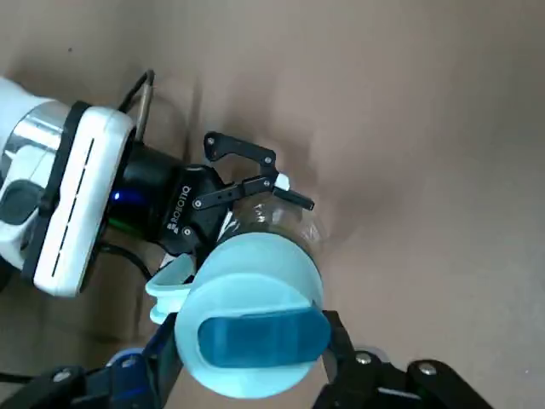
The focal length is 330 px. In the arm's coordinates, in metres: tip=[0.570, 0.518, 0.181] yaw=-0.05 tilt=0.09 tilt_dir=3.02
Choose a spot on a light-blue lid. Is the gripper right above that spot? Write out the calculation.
Light-blue lid: pixel (254, 327)
Going straight down, the gripper lands at: (255, 321)
Offset right in the image ≈ 0.004 m
Offset up in the image ≈ 0.012 m
Image right, in the arm's axes = (cos(yaw), sin(yaw)) = (cos(-0.05), sin(-0.05)) = (0.999, -0.050)
Image up, in the arm's axes = (-sin(yaw), cos(yaw)) = (0.050, 0.999)
Move = offset right × image right + offset up × image up = 0.004 × (0.999, -0.050) + 0.012 × (0.050, 0.999) = (0.005, 0.012) m
Target = tip + move = (0.570, 0.518) + (0.005, 0.012) = (0.575, 0.530) m
Distance to move = √(0.005² + 0.012²) = 0.013 m
Lined up (within 0.02 m)? 0.013 < 0.02, so yes
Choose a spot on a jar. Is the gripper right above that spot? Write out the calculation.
Jar: pixel (285, 217)
Going straight down, the gripper lands at: (255, 321)
Offset right in the image ≈ 0.008 m
Offset up in the image ≈ 0.034 m
Image right, in the arm's axes = (cos(yaw), sin(yaw)) = (cos(-0.05), sin(-0.05)) = (0.999, -0.050)
Image up, in the arm's axes = (-sin(yaw), cos(yaw)) = (0.050, 0.999)
Move = offset right × image right + offset up × image up = 0.008 × (0.999, -0.050) + 0.034 × (0.050, 0.999) = (0.010, 0.034) m
Target = tip + move = (0.570, 0.518) + (0.010, 0.034) = (0.580, 0.552) m
Distance to move = √(0.010² + 0.034²) = 0.035 m
Lined up (within 0.02 m)? 0.035 ≥ 0.02, so no
